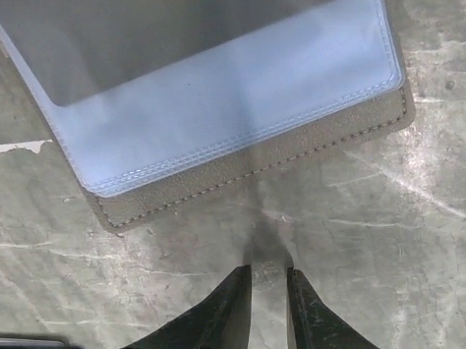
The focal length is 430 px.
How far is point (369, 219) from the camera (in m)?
0.15
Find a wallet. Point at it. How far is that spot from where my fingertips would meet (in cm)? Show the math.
Where the fingertips would meet: pixel (268, 277), depth ≈ 14.9 cm
Wallet: pixel (190, 99), depth ≈ 11.6 cm
Forward = object depth − fingertip depth = 11.6 − 14.9 = -3.3 cm
Right of the fingertips ≈ -2.0 cm
Down from the fingertips ≈ -5.2 cm
Total distance = √(forward² + right² + down²) = √((-3.3)² + (-2.0)² + (-5.2)²) = 6.5 cm
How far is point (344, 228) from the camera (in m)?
0.15
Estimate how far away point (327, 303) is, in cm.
16.1
